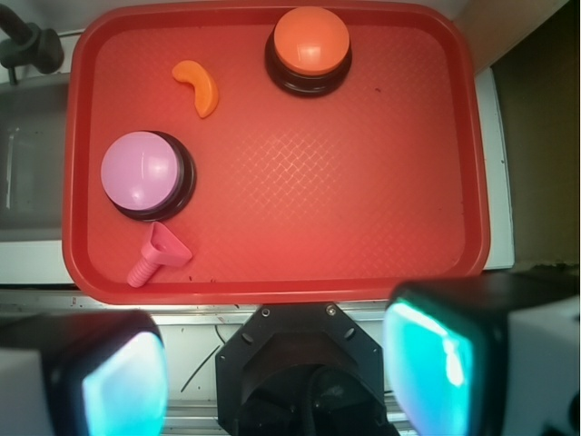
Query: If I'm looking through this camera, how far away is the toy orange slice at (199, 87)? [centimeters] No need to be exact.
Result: ~28 cm
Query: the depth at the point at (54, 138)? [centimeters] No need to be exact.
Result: ~29 cm
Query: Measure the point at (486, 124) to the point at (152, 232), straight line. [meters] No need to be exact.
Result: ~0.35 m
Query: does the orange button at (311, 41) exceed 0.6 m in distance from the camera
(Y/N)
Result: N
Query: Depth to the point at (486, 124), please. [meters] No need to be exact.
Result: ~0.30 m
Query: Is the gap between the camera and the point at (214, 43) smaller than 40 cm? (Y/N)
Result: Y
